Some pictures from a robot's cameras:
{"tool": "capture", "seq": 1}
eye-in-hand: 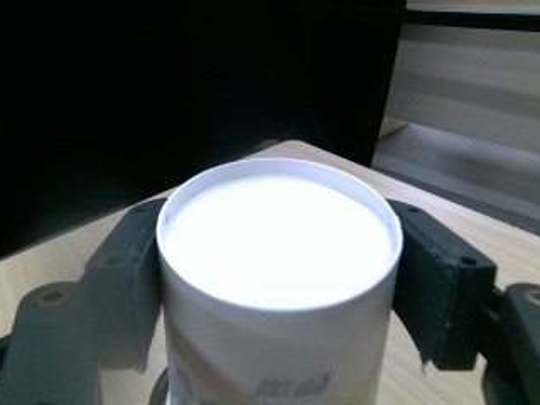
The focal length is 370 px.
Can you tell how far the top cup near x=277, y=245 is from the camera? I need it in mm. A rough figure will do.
78 mm
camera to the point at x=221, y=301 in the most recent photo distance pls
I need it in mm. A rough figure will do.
63 mm
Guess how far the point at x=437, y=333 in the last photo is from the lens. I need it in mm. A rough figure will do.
75 mm
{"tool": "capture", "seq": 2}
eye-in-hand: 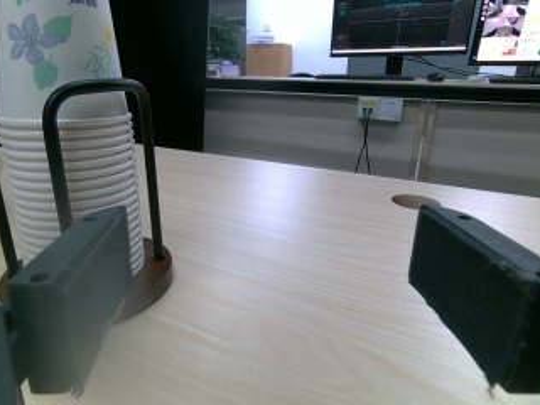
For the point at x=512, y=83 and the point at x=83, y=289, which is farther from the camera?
the point at x=512, y=83
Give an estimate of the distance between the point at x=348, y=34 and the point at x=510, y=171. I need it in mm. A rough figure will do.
941 mm
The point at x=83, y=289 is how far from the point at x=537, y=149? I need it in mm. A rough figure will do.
1648 mm
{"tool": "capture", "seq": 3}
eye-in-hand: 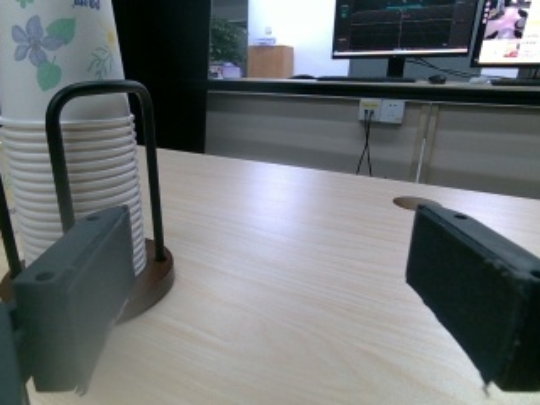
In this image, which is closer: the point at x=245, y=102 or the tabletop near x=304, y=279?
the tabletop near x=304, y=279
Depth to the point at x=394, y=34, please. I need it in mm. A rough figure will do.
1728 mm
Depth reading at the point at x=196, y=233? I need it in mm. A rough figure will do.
317 mm
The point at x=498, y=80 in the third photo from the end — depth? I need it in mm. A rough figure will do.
1342 mm
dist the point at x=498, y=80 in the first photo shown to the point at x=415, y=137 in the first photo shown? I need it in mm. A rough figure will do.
694 mm
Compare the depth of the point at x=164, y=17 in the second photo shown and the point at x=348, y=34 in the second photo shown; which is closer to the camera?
the point at x=164, y=17 in the second photo shown
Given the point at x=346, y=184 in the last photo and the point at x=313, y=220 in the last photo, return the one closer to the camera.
the point at x=313, y=220 in the last photo
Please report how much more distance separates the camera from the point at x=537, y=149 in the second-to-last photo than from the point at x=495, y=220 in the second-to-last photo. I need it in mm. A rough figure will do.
1002 mm
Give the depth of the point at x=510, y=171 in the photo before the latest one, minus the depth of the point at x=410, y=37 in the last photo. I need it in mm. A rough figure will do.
-279 mm
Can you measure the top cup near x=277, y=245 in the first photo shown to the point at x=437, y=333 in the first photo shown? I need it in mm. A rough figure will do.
36 mm
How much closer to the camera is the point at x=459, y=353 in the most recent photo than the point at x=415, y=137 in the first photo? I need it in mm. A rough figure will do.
1839 mm
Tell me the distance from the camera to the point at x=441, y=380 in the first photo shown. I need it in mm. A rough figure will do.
271 mm
